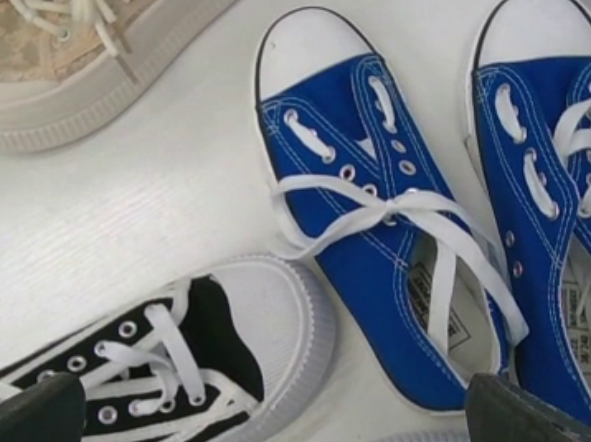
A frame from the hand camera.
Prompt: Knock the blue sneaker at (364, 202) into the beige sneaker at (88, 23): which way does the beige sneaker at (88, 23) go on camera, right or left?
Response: left

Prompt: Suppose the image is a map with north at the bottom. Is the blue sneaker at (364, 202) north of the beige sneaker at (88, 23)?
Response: yes

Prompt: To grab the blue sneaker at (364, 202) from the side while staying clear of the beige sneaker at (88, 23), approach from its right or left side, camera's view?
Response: right

